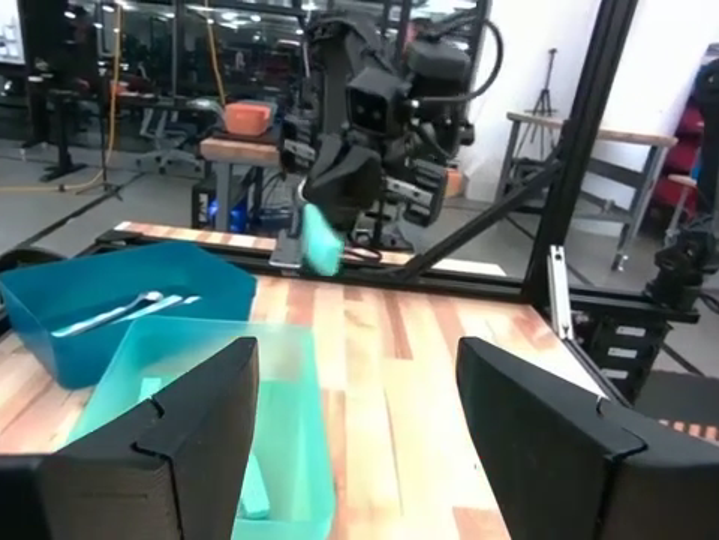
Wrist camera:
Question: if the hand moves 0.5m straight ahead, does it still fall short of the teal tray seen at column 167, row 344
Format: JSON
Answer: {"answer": false}

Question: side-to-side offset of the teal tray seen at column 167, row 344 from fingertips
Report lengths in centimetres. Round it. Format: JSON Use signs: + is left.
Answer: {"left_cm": 16}

